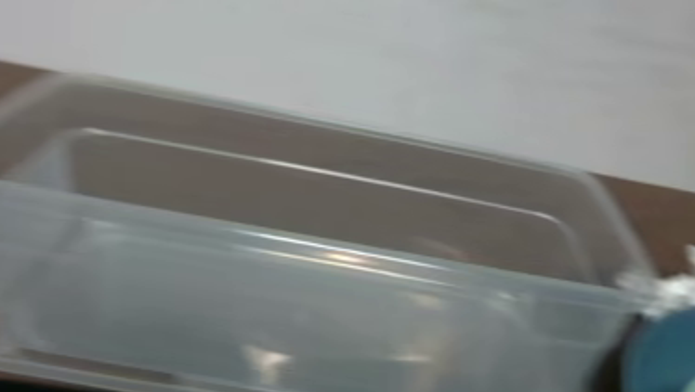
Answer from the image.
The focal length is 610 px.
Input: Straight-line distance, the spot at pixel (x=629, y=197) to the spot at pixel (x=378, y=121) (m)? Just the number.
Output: 0.258
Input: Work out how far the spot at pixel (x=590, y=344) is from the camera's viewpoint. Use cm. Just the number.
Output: 26.3
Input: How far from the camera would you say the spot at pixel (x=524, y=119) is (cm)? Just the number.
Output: 59.4
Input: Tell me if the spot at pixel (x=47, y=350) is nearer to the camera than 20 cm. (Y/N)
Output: N.
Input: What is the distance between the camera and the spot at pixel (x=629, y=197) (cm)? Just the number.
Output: 57.4
